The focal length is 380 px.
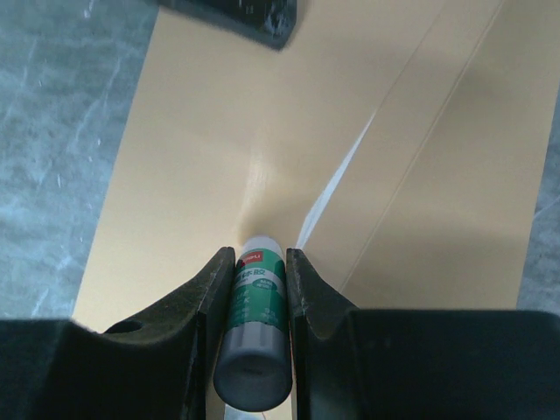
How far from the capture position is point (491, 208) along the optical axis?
0.151 metres

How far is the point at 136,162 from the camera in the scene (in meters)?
0.157

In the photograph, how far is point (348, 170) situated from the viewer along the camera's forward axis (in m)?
0.151

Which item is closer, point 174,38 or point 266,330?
point 266,330

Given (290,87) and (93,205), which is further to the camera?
(93,205)

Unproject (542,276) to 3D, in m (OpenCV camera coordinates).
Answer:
(0.111, 0.028, 0.160)

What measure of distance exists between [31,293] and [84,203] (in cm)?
6.0

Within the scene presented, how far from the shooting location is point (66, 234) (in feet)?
0.565

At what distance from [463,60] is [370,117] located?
3.7cm

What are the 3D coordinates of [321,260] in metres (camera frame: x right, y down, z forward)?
(0.018, 0.022, 0.164)

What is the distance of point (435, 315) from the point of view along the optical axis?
0.034 metres

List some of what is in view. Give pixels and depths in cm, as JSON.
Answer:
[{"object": "glue stick", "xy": [252, 324], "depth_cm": 10.0}]

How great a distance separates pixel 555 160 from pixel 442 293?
0.225ft

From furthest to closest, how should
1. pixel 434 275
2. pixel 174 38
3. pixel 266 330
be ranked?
pixel 434 275
pixel 174 38
pixel 266 330

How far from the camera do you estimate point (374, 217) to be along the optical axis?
156 millimetres

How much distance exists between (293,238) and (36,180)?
0.115m

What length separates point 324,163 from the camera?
15.1 cm

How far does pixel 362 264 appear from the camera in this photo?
0.163 m
